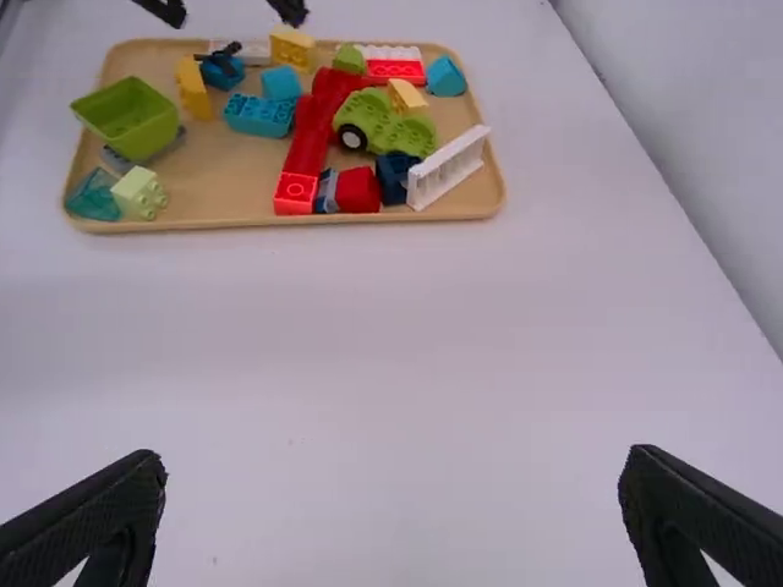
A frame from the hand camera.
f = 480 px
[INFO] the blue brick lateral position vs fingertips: Left: 127 millimetres
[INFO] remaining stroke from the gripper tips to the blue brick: 407 millimetres
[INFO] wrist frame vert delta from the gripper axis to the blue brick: Up: 32 millimetres
